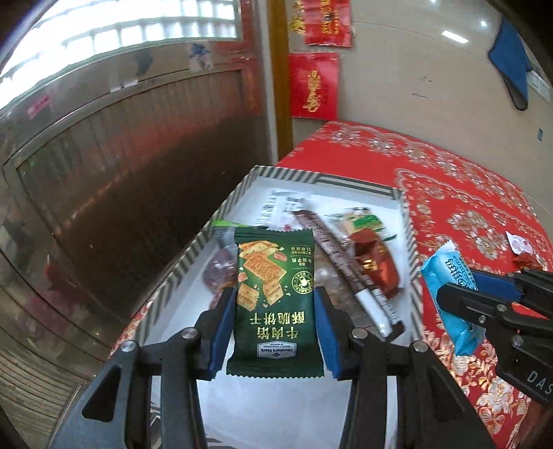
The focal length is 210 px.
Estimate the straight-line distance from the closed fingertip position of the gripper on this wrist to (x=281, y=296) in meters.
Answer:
0.016

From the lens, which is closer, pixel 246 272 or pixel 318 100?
pixel 246 272

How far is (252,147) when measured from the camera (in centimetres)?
66.8

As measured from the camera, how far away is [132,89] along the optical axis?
0.245 meters

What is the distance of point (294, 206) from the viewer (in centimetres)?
26.2

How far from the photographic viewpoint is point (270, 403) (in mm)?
127

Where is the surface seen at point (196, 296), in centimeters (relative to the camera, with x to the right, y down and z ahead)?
(-7.7, 5.9, 19.8)

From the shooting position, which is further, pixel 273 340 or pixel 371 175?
pixel 371 175

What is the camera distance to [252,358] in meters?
0.099

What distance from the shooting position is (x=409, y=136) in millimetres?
541

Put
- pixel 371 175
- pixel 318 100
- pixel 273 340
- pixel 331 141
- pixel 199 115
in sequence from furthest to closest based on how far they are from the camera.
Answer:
pixel 318 100
pixel 331 141
pixel 199 115
pixel 371 175
pixel 273 340

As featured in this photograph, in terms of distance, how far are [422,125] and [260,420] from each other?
2.690ft

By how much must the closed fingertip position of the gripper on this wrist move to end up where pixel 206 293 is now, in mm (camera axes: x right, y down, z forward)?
(-67, 21, 70)

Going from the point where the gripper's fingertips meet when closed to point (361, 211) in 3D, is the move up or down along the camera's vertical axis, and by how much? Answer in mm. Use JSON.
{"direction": "up", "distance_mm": 66}

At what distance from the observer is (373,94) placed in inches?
20.68

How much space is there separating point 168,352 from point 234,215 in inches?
8.43

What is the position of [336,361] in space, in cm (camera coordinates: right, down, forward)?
(2.4, 4.7, 6.8)

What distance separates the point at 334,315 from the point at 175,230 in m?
0.479

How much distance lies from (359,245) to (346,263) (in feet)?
0.080

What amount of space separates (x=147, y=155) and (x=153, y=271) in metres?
0.267

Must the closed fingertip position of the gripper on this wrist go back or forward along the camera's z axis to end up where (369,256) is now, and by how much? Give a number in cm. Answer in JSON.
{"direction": "forward", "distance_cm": 4.3}

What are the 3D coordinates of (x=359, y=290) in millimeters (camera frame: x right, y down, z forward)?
(65, 40, 148)

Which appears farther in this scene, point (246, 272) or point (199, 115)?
point (199, 115)

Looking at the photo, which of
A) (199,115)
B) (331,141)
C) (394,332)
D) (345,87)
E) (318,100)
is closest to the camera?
(394,332)

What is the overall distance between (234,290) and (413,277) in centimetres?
16.6

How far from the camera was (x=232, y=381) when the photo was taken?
0.141 metres

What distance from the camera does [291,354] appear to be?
0.331 ft
